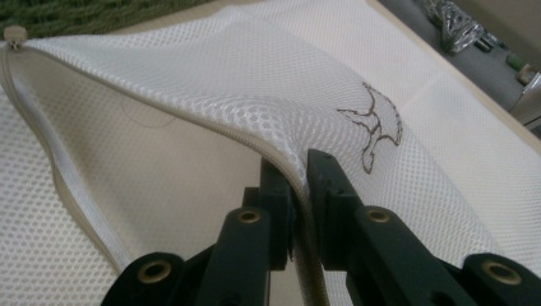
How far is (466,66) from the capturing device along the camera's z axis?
1.885 m

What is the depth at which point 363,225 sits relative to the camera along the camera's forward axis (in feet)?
0.214

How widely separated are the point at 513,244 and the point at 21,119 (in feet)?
1.286

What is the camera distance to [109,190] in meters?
0.177

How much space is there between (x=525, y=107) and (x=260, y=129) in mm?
2115

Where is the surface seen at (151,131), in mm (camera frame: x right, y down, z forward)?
(-84, -16, 197)

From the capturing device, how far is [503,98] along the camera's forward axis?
1.823 m

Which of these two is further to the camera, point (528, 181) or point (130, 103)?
point (528, 181)

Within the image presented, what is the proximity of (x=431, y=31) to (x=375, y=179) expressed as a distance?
7.382ft

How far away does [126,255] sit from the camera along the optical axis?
16.2 centimetres

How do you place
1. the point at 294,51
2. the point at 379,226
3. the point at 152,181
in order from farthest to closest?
1. the point at 294,51
2. the point at 152,181
3. the point at 379,226

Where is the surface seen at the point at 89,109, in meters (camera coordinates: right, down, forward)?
(-0.114, -0.029, 0.175)

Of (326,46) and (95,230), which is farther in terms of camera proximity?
(326,46)

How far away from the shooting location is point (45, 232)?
152 mm

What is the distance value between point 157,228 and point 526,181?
0.366m

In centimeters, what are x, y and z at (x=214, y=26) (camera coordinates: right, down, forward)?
(-5.0, -11.8, 25.4)

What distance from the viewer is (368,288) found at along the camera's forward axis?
6.2 cm

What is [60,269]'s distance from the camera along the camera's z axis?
5.70 inches

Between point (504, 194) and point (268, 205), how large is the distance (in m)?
0.312

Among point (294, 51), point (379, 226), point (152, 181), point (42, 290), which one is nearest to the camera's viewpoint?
point (379, 226)

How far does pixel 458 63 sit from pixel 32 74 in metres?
2.319

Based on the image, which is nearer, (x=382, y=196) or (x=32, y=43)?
(x=32, y=43)

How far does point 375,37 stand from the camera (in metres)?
0.341
